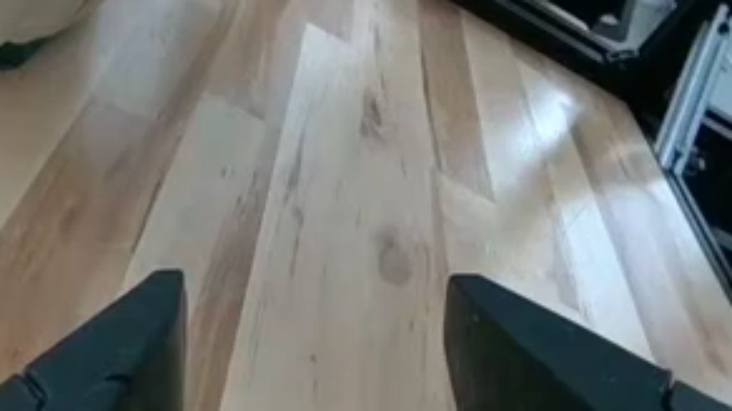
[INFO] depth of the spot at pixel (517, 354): 8.6 cm.
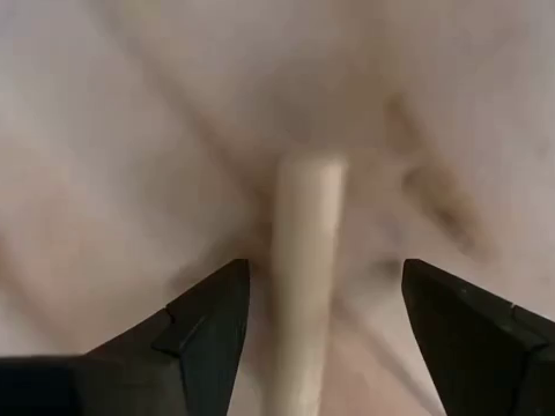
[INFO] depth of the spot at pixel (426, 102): 10.2 cm.
